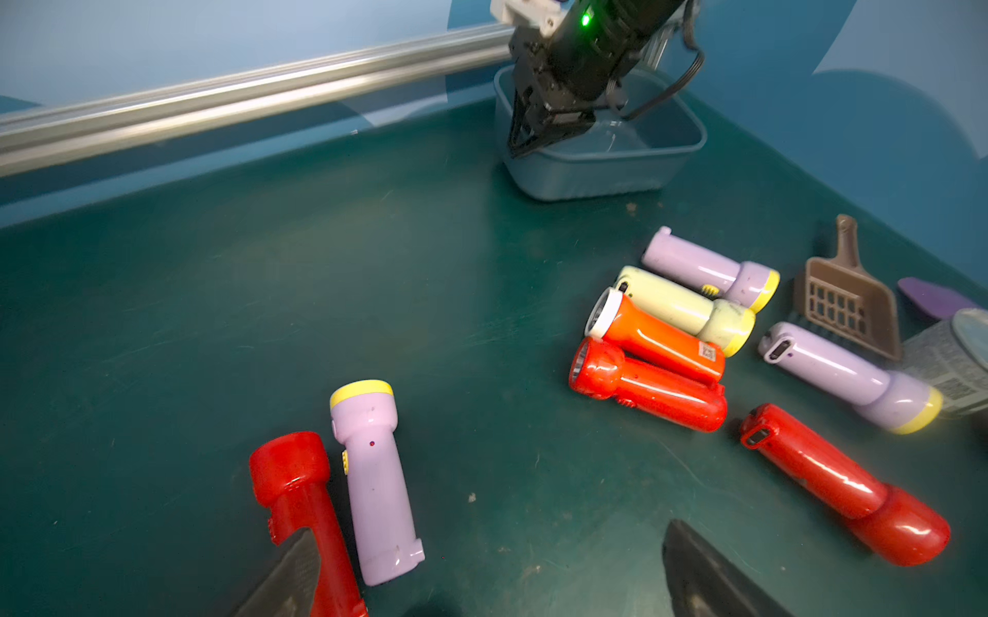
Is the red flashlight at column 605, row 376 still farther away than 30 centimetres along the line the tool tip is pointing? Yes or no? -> No
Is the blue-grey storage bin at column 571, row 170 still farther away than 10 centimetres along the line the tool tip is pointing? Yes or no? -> Yes
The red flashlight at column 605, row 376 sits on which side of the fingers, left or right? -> Right
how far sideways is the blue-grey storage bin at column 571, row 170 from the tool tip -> 8.5 centimetres to the right
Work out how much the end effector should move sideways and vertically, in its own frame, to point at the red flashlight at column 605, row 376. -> 9.0 centimetres to the right and 6.9 centimetres down
